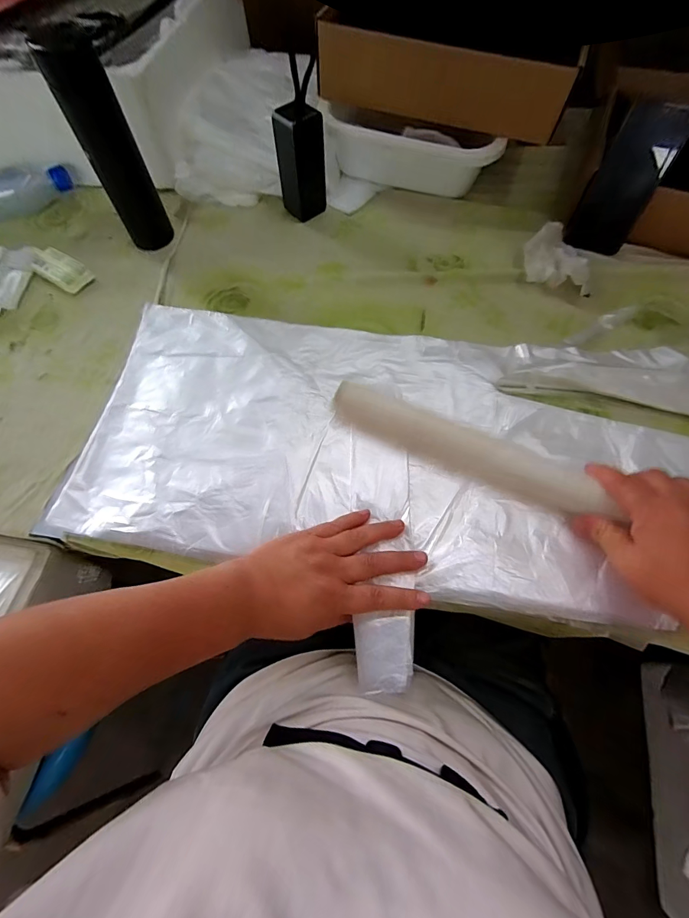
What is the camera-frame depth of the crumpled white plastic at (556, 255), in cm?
53.6
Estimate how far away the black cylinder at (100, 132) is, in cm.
47.6
